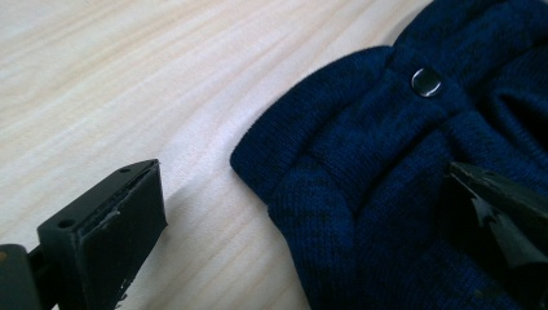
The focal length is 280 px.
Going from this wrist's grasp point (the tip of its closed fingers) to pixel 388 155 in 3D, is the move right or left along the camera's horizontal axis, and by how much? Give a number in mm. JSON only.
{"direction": "right", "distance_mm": 27}

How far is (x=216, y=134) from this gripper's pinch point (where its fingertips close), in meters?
0.04

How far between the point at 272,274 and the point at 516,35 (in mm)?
143

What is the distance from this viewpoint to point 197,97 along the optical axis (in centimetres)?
12.2

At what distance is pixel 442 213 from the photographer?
0.08 meters

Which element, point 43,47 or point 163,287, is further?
point 43,47

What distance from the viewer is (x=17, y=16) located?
0.415 ft

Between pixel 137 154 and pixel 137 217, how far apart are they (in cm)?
4.4

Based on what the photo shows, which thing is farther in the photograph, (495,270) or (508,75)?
(508,75)

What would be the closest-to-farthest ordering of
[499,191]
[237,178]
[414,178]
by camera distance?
[499,191] → [414,178] → [237,178]

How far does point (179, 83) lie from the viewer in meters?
0.12

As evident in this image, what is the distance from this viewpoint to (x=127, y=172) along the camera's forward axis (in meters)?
0.08

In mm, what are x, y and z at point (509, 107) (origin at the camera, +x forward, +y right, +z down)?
(99, 84, -17)

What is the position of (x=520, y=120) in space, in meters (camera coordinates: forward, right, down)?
(0.098, 0.086, -0.012)

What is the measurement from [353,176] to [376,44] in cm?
9.3

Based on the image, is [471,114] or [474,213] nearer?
[474,213]

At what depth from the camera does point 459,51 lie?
4.67 inches

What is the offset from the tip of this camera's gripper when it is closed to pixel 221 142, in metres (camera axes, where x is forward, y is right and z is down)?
(0.002, -0.031, -0.013)

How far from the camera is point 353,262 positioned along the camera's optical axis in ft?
0.26

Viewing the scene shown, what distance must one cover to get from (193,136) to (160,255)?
47mm

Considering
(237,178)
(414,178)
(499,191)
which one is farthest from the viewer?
(237,178)

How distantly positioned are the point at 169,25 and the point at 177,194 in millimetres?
84

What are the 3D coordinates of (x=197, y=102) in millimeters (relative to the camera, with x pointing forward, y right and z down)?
(121, -33, -23)

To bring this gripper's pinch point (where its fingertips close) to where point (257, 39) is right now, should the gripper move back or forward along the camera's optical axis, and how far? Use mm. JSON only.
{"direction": "forward", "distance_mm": 24}

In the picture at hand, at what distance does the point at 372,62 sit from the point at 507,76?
0.05 meters

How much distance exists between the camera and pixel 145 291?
93 mm

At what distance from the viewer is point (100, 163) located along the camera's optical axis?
0.349ft
